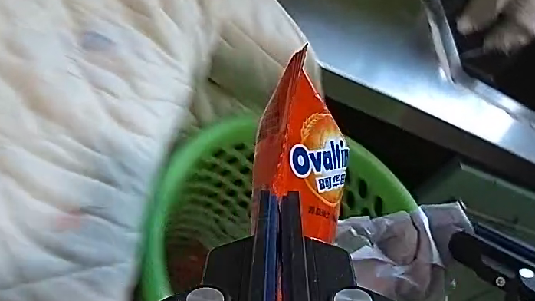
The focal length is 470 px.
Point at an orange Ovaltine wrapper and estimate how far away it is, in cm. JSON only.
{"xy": [300, 145], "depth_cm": 13.9}
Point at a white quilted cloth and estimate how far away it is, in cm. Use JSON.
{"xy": [70, 24], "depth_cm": 28.6}
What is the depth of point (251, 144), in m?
0.421
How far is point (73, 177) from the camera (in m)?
0.223
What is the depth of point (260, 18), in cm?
39.0
